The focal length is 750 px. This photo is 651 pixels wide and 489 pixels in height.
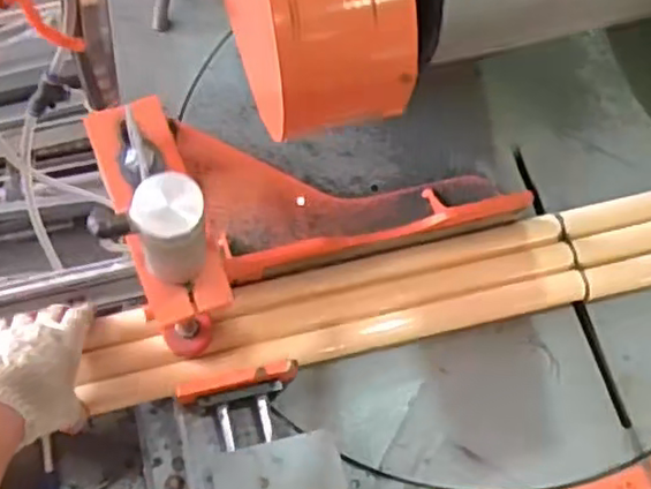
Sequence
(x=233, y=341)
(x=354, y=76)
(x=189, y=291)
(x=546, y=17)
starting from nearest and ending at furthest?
(x=354, y=76) → (x=546, y=17) → (x=189, y=291) → (x=233, y=341)

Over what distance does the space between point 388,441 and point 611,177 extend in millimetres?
325

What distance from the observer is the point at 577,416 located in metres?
0.679

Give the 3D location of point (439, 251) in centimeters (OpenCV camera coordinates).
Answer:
(10.0, 0.7, 69.1)

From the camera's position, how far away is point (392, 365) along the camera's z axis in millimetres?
676

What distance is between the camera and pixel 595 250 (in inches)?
27.55

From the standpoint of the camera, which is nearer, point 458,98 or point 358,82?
point 358,82

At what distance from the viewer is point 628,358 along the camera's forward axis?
0.698 metres

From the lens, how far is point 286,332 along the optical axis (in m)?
0.664

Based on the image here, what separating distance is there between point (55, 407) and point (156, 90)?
0.354m

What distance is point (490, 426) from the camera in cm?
66.7

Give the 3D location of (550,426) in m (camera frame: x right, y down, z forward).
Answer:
(0.191, 0.157, 0.673)

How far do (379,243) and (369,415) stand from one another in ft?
0.495

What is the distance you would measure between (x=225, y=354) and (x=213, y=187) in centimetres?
16.3

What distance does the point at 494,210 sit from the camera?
69.7 cm

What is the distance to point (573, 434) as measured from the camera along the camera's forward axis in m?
0.673

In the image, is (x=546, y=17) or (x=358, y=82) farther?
(x=546, y=17)

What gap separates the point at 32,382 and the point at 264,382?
19.8 centimetres

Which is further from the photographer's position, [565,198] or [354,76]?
[565,198]

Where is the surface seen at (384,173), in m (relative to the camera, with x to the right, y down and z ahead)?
(0.056, -0.069, 0.747)

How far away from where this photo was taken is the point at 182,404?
25.21 inches

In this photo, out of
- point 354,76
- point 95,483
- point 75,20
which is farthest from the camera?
point 95,483

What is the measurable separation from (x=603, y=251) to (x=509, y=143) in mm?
142
